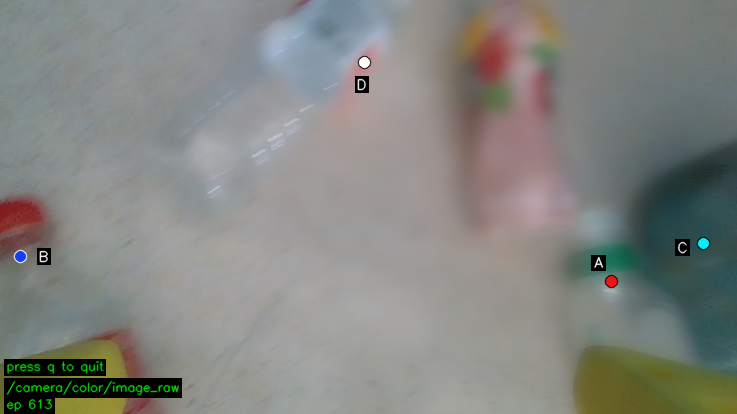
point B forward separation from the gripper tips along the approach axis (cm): 12
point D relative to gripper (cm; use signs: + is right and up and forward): +1, +1, +24
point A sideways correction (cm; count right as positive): +18
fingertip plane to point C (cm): 21
